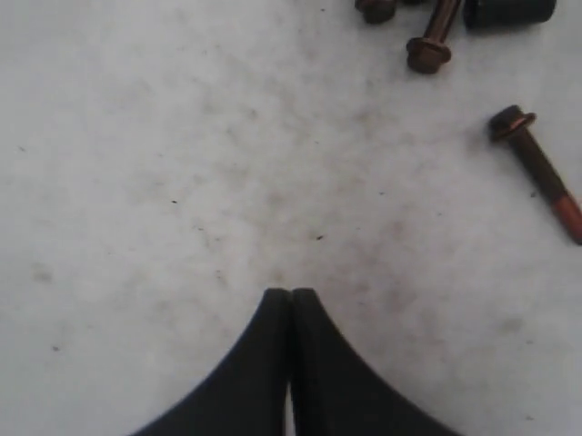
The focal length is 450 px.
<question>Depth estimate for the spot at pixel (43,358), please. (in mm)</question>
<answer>223 millimetres</answer>
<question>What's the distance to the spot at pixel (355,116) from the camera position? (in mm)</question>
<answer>213 millimetres</answer>
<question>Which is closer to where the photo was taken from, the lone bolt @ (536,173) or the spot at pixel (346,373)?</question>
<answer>The spot at pixel (346,373)</answer>
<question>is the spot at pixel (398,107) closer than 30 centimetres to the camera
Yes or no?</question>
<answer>Yes</answer>
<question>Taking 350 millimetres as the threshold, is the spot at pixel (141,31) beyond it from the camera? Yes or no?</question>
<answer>No</answer>
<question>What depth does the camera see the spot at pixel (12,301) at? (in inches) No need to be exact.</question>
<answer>9 inches</answer>
